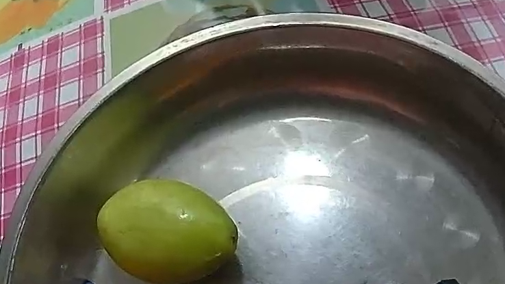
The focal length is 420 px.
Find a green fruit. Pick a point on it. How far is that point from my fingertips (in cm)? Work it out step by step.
Where the fingertips would meet: at (264, 282), depth ≈ 12.9 cm
Green fruit: at (161, 229), depth ≈ 13.4 cm
Forward = object depth − fingertip depth = 13.4 − 12.9 = 0.5 cm
Right of the fingertips ≈ -3.4 cm
Down from the fingertips ≈ -1.6 cm
Straight-line distance = √(forward² + right² + down²) = √(0.5² + (-3.4)² + (-1.6)²) = 3.8 cm
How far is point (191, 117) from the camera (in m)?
0.180
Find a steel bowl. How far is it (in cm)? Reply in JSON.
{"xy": [363, 155], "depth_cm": 17.2}
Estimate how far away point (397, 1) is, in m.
0.203
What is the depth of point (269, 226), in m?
0.167
